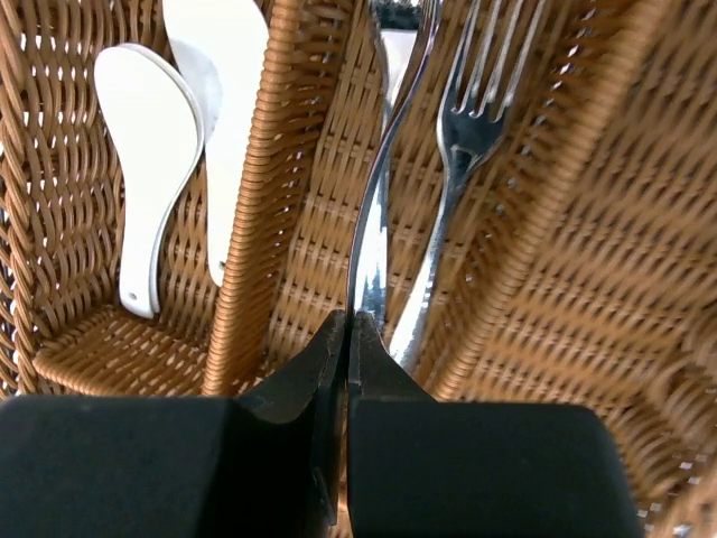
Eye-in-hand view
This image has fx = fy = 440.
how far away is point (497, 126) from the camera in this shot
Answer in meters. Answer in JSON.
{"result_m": 0.163}
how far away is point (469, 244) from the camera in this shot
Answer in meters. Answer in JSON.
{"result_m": 0.187}
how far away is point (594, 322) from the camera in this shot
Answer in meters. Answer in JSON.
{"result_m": 0.187}
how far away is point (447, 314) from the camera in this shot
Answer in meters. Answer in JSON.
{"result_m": 0.189}
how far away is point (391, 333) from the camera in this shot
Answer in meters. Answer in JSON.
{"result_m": 0.210}
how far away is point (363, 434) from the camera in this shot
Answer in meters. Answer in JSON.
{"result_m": 0.032}
